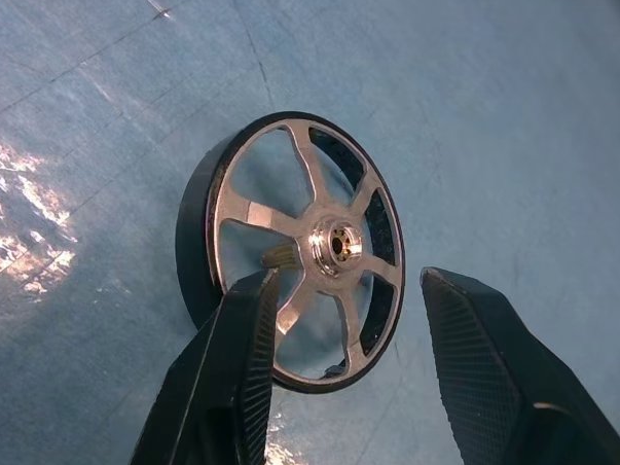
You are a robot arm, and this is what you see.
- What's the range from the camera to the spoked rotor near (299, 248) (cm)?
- 12 centimetres
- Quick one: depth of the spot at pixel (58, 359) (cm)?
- 11 centimetres
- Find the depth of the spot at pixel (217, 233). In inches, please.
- 4 inches
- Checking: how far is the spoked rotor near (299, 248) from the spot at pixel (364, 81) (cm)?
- 11 centimetres
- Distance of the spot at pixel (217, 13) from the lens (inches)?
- 6 inches
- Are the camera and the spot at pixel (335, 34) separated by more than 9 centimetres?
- yep
